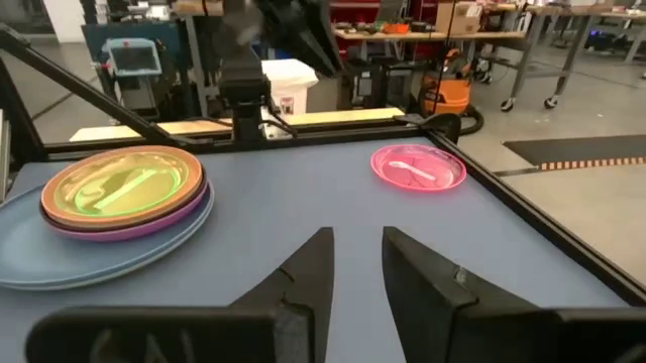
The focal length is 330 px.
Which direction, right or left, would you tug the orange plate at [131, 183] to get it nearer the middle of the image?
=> right
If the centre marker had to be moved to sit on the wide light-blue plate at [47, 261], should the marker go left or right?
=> left
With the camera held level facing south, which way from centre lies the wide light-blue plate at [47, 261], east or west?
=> east
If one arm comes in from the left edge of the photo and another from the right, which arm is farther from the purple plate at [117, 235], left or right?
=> right
